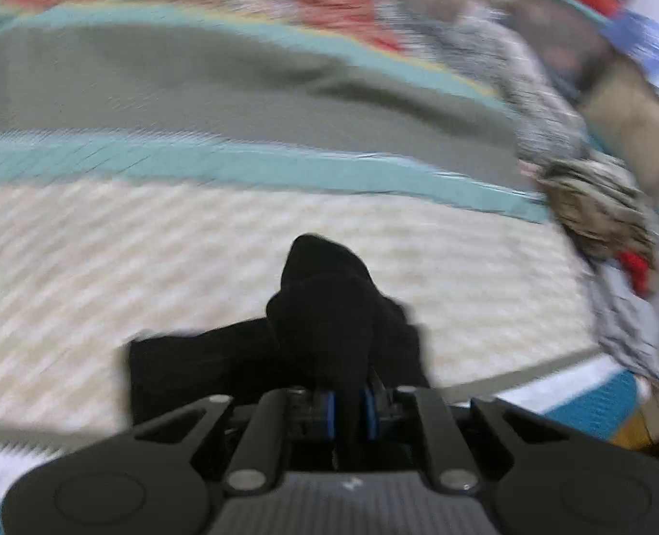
From the viewpoint of this photo, point x=119, y=196 is 32.3 centimeters away.
The distance between the lens and the cream woven mat seen at x=199, y=257 is 31.9 centimeters.
Point x=487, y=146 is at a depth of 69.1 centimeters.
In camera coordinates, point x=605, y=321 has a depth of 46.6 centimeters.
The estimated depth of point x=519, y=212 from the camera is 59.4 centimeters.
Looking at point x=130, y=151 and point x=168, y=257, the camera sits closer to point x=168, y=257.
In this image, the depth of point x=72, y=153 is roughly 33.0 centimeters.
